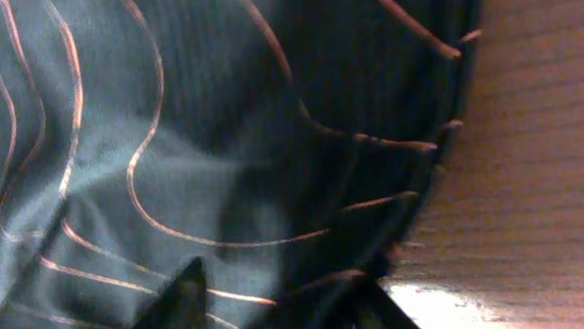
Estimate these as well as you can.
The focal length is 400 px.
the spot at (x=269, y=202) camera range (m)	0.090
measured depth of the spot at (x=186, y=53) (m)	0.083
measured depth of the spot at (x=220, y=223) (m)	0.095
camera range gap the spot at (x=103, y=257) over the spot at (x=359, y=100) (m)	0.032
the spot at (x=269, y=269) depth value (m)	0.095
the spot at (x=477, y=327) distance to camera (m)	0.095
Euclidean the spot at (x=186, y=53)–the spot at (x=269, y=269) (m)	0.053
